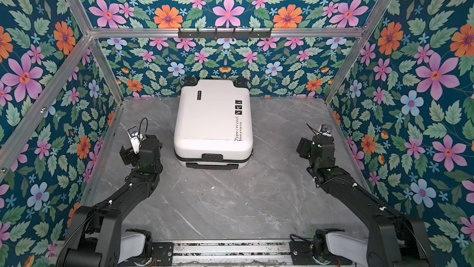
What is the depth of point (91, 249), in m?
0.428
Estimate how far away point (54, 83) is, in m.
0.732
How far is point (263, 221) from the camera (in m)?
0.824
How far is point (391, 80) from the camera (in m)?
0.829
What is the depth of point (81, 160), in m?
0.936
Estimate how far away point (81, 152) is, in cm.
93.0
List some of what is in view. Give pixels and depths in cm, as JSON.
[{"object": "black hook rack", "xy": [197, 34], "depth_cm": 93.3}, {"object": "aluminium frame", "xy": [8, 147], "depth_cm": 57.4}]
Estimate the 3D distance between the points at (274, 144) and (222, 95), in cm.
34.9
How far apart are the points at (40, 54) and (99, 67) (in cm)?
35.1
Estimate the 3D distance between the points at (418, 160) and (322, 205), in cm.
34.9
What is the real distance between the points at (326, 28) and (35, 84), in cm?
112.9
